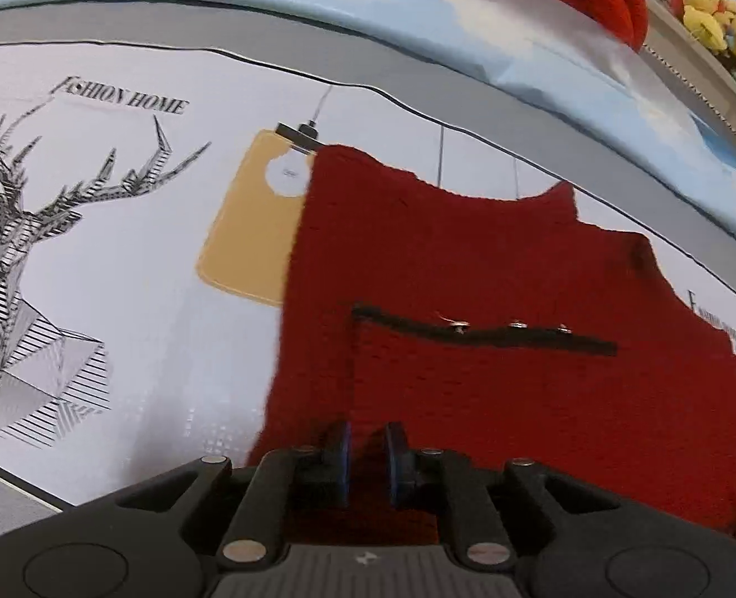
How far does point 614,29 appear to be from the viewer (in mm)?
406

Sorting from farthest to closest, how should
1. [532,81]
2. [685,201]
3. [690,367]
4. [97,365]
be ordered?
[685,201] → [532,81] → [690,367] → [97,365]

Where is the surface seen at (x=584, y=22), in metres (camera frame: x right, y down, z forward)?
(0.289, -0.382, 0.413)

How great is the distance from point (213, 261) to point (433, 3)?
396 mm

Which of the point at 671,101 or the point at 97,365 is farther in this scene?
the point at 671,101

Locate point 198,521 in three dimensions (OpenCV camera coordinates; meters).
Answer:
(-0.033, 0.043, 0.067)

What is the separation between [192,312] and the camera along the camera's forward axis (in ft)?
0.631

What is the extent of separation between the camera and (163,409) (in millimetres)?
169

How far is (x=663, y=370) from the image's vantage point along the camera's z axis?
0.236m

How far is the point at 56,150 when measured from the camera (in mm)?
204

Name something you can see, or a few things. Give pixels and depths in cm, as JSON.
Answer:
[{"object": "smooth white printed sheet", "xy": [120, 269], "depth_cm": 18.9}, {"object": "dark red ribbed knit garment", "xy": [498, 302], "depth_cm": 21.5}]

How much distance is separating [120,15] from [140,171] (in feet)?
0.758

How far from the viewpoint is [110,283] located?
18.5 centimetres

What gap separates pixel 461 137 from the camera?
0.312 meters

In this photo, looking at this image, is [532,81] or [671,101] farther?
[671,101]

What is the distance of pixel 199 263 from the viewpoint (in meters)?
0.204

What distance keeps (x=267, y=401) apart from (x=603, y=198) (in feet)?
1.148

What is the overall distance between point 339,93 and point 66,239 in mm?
217
